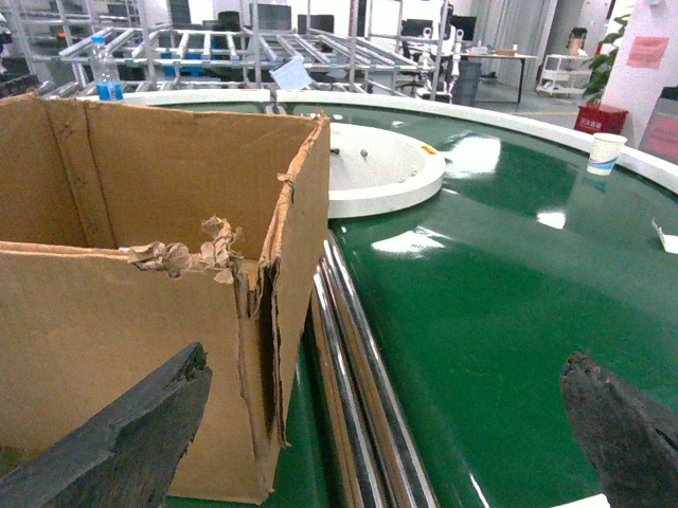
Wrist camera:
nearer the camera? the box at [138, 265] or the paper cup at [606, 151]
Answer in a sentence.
Weighing the box at [138, 265] against the paper cup at [606, 151] for camera distance, the nearer is the box.
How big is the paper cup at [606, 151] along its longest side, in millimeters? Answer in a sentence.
Measured end to end, the paper cup at [606, 151] is approximately 100 millimeters.
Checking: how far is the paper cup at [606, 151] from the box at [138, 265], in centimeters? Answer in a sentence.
The estimated distance from the box at [138, 265] to the paper cup at [606, 151] is 109.6 centimeters.
